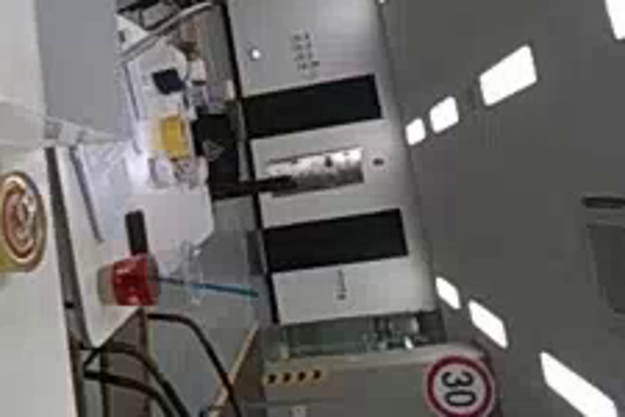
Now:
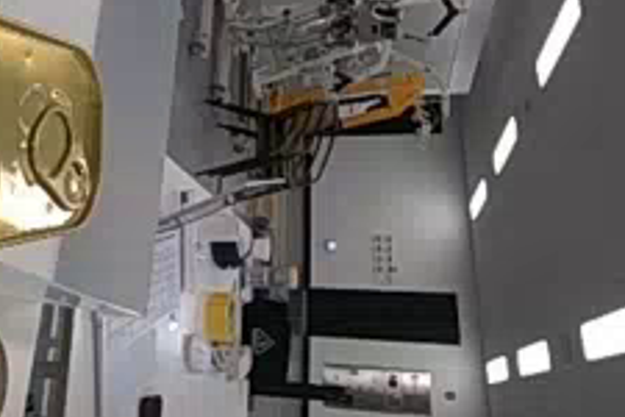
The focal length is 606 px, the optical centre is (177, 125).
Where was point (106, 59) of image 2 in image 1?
out of view
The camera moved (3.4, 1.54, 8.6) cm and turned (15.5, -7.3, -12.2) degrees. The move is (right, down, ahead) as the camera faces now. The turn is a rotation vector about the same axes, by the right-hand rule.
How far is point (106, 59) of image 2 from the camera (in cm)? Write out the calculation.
In image 1: out of view, so can't triangulate
Estimated depth ≈ 55.8 cm
